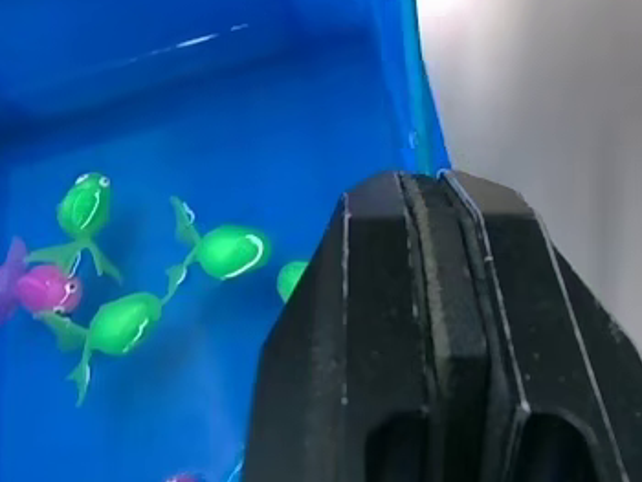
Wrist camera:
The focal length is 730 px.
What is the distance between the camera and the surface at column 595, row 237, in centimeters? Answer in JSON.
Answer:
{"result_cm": 24.9}
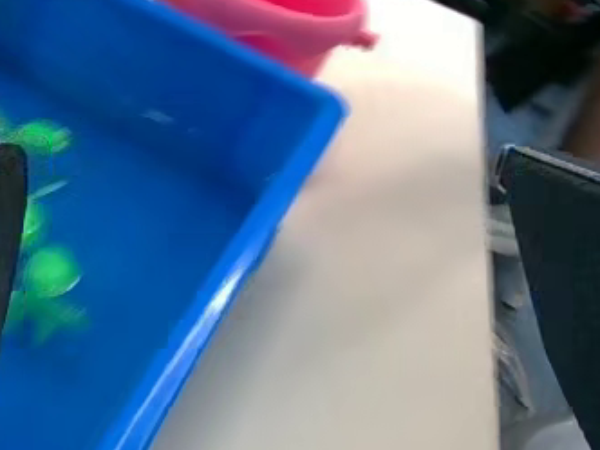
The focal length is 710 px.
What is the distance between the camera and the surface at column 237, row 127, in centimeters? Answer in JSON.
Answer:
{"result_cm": 32.6}
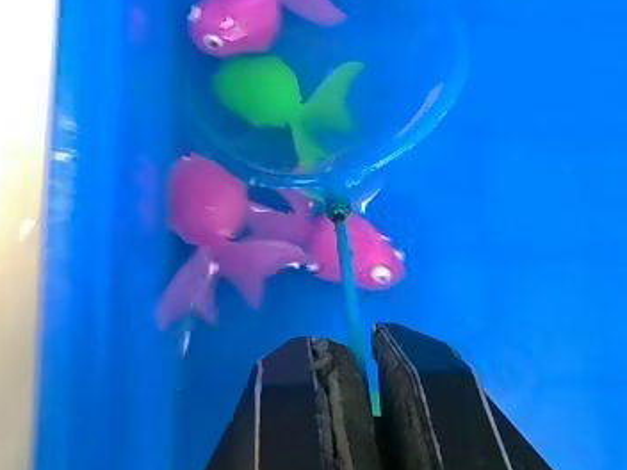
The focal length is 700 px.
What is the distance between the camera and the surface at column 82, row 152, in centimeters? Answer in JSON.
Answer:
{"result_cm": 11.0}
